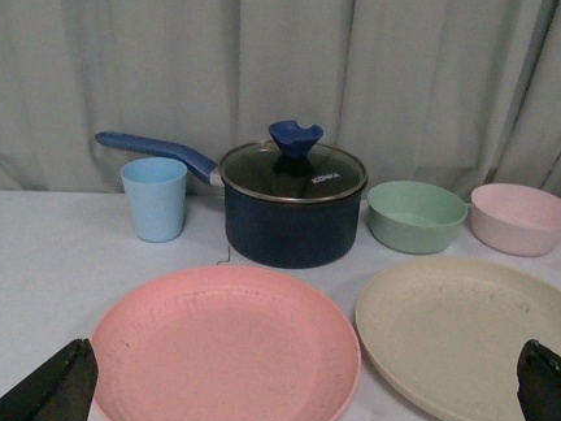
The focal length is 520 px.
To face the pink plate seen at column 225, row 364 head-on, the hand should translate 1.1in to the left and 10.0in down.
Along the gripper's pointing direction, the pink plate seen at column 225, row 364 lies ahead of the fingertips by 10.1in.
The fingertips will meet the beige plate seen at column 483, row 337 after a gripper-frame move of 8.3in to the right, 10.0in down and 11.4in forward.
